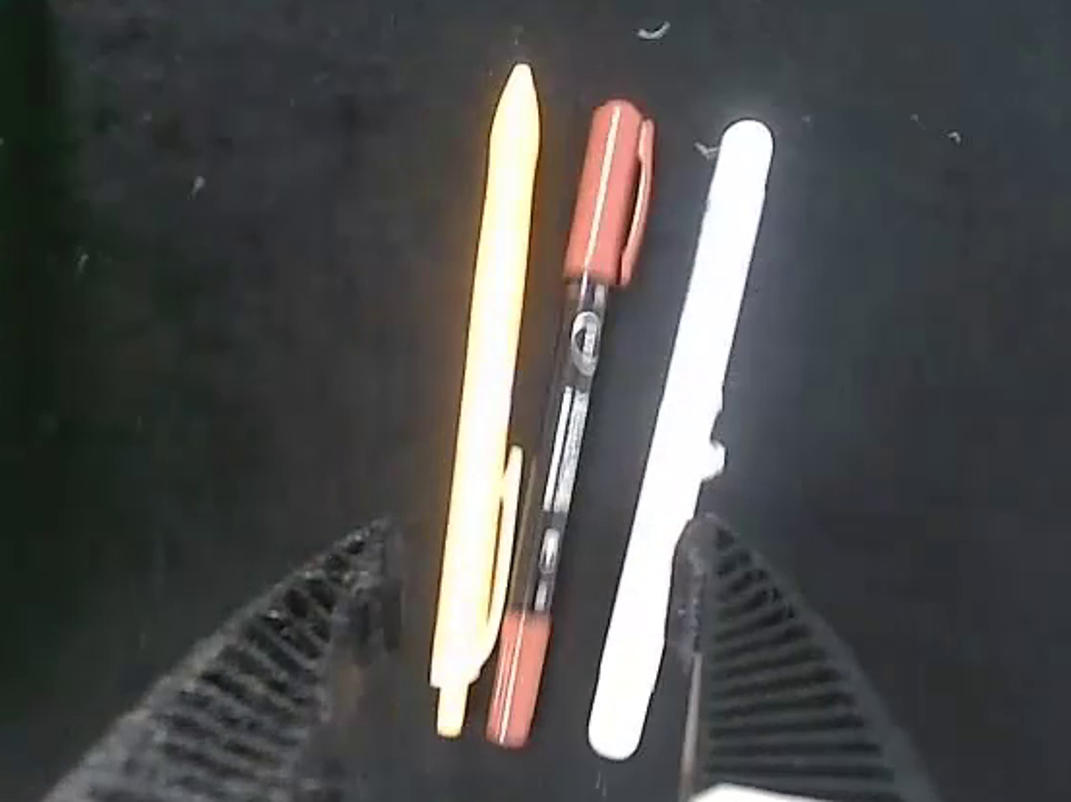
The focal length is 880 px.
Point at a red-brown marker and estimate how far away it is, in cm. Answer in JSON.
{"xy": [574, 370], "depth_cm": 19.8}
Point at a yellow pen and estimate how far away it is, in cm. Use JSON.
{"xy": [489, 398], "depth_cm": 19.1}
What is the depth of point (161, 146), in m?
0.196
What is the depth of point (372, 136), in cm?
20.2
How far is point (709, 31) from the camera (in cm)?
21.2
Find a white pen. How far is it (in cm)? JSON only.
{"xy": [686, 398], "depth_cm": 20.1}
